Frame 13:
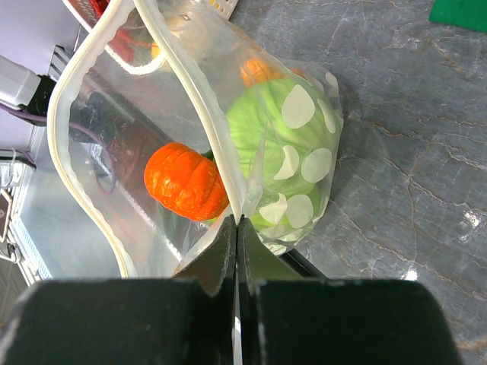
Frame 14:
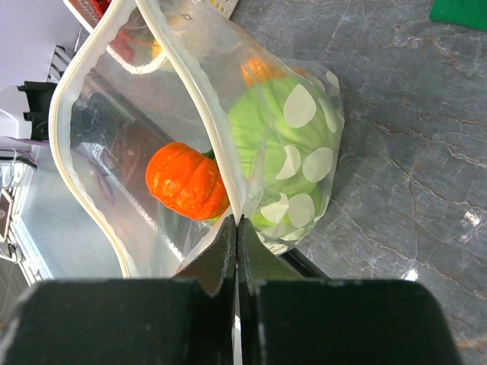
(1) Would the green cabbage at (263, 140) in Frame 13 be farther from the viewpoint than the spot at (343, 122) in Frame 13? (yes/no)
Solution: No
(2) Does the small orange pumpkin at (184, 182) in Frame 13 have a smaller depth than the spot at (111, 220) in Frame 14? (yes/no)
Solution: No
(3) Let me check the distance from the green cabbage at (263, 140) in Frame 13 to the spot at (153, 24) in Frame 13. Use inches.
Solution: Around 4.1 in
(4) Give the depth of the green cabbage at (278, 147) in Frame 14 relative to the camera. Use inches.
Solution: Around 7.8 in
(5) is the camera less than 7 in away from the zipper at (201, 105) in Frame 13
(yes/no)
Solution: Yes
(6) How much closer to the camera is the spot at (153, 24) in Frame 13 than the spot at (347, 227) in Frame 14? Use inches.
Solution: 7.6 in
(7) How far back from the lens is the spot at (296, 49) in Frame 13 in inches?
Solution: Around 13.9 in
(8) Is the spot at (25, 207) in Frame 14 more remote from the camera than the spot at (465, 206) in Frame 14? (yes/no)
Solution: Yes
